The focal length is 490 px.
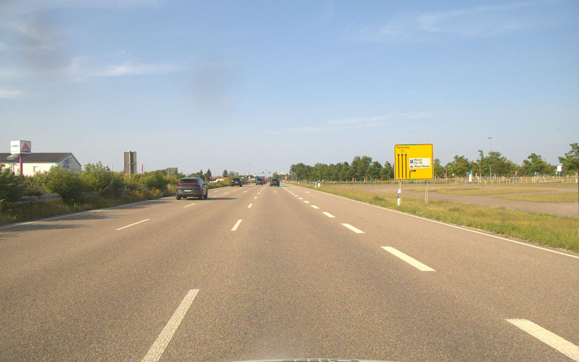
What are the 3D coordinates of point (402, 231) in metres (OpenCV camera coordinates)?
(3.33, 1.56, 14.96)

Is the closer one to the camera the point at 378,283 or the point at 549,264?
the point at 378,283

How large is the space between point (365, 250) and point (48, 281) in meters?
6.23

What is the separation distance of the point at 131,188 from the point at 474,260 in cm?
2878

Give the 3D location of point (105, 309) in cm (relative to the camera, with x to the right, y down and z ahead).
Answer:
(-225, 150, 582)

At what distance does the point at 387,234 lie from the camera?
1401 centimetres

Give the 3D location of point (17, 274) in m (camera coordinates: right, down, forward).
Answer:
(-4.46, 1.48, 7.86)

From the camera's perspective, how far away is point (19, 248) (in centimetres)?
1088

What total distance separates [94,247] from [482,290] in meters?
8.24

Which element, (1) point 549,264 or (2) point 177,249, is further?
(2) point 177,249

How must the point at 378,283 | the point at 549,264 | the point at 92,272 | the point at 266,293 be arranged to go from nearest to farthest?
the point at 266,293 < the point at 378,283 < the point at 92,272 < the point at 549,264

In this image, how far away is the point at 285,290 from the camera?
6.79m

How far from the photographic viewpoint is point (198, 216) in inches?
809

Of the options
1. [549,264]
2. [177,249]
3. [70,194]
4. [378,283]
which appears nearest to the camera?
[378,283]

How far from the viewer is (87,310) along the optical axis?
581cm

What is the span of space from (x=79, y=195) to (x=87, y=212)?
2.16 metres

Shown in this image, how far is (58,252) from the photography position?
33.5ft

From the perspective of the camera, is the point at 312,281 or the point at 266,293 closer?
the point at 266,293

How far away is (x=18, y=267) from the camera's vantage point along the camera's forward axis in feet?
27.9

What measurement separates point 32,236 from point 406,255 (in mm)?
9822

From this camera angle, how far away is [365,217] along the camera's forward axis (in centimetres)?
2056

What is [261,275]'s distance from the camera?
7.96 metres

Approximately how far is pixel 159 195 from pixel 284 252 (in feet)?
101
